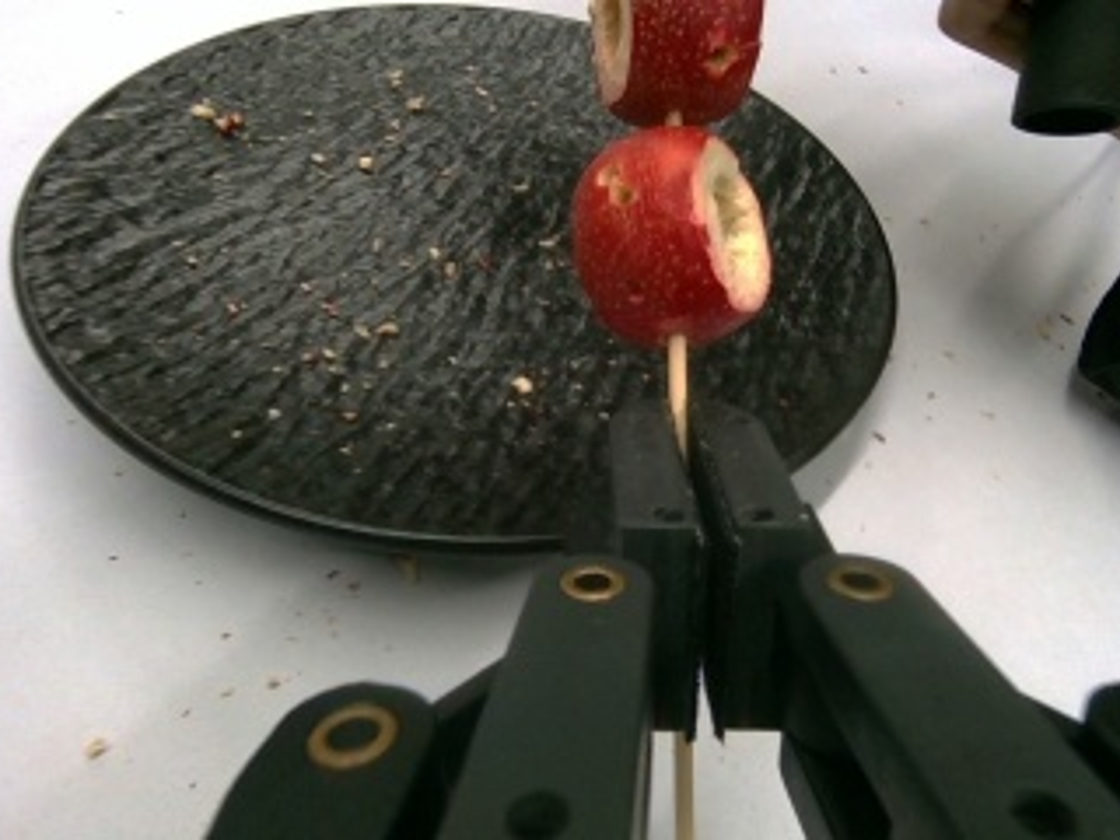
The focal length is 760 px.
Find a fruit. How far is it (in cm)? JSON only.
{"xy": [666, 218], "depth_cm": 9.3}
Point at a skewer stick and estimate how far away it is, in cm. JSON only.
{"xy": [677, 376], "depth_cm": 10.5}
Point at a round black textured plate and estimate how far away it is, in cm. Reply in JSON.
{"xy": [313, 323], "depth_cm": 17.0}
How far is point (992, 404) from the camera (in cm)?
20.1
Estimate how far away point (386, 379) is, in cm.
16.2
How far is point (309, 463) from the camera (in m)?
0.14
